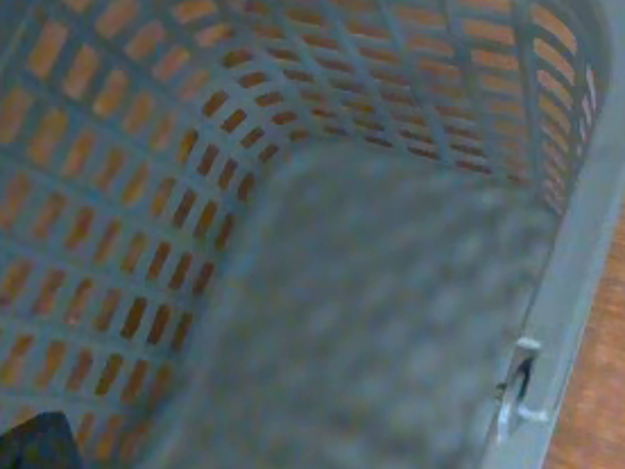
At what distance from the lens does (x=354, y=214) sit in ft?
1.720

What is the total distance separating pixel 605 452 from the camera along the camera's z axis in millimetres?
441

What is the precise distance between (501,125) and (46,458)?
0.345 meters

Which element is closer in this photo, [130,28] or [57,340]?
[130,28]

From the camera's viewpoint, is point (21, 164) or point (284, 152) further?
point (284, 152)

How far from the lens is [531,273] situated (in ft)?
1.522

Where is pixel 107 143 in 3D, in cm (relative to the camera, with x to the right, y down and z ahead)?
(-11.1, -5.1, 43.1)

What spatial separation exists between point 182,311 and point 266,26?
20.8 cm

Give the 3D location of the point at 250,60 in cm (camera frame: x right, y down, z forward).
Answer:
(-3.8, -11.0, 47.2)

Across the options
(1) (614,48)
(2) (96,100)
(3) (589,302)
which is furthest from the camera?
(2) (96,100)

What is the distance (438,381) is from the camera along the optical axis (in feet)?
1.540

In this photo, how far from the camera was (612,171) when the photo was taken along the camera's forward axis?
0.211 meters

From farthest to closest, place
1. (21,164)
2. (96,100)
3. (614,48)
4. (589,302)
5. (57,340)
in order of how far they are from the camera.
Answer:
1. (57,340)
2. (96,100)
3. (21,164)
4. (614,48)
5. (589,302)

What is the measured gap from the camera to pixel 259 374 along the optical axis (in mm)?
520

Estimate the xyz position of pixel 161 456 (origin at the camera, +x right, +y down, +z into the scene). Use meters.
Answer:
(-0.097, 0.148, 0.528)

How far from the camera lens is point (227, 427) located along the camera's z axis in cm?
51.8

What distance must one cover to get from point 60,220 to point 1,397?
0.316 feet

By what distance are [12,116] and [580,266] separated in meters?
0.291

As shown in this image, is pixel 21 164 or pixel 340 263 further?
pixel 340 263

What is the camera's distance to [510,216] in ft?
1.570

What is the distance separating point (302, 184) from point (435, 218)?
106mm

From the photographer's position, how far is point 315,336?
511 millimetres

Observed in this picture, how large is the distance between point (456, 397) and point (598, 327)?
0.343 ft
